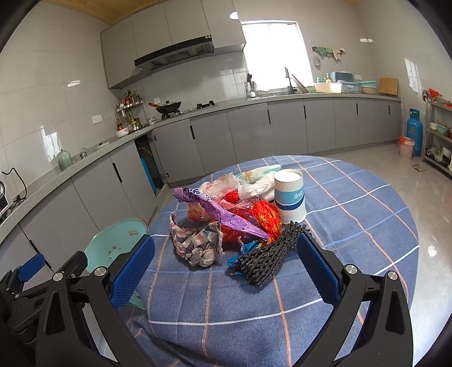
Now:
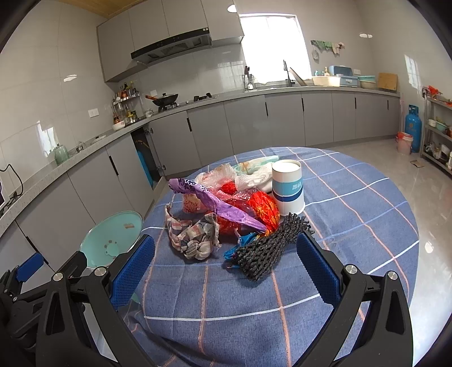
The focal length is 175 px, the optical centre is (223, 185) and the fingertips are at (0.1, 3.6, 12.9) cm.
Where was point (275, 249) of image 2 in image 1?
[277, 256]
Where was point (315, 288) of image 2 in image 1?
[315, 291]
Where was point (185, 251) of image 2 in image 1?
[190, 258]
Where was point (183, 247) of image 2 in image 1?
[187, 254]
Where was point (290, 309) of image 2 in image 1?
[291, 314]
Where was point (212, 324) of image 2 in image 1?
[215, 328]
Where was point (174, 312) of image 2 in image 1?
[178, 317]
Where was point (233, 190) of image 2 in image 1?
[236, 199]
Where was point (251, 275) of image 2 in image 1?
[253, 282]
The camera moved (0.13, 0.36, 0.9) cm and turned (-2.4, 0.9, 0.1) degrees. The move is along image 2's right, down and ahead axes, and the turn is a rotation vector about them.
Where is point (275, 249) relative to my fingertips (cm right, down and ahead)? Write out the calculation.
In image 1: (277, 256)
Lens distortion: small
Without the rotation = (277, 256) rotated by (2.4, -0.9, -0.1) degrees = (273, 247)
Shift in x = 273 − 275 = -2 px, too small to triangulate
Depth by eye ≈ 20.6 cm
Right of the camera ≈ 6.6 cm
Down from the camera ≈ 8.2 cm
Offset = (right, down, depth) − fingertips = (6.6, 8.2, 20.6) − (0.1, 3.6, 12.9) = (6.5, 4.6, 7.7) cm
Between the fingers? no
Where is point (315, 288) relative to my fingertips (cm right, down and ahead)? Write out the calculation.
In image 1: (315, 291)
Lens distortion: too large to triangulate
Depth by eye ≈ 16.2 cm
Right of the camera ≈ 11.0 cm
Down from the camera ≈ 12.5 cm
Offset = (right, down, depth) − fingertips = (11.0, 12.5, 16.2) − (0.1, 3.6, 12.9) = (10.9, 8.9, 3.3) cm
Between the fingers? no
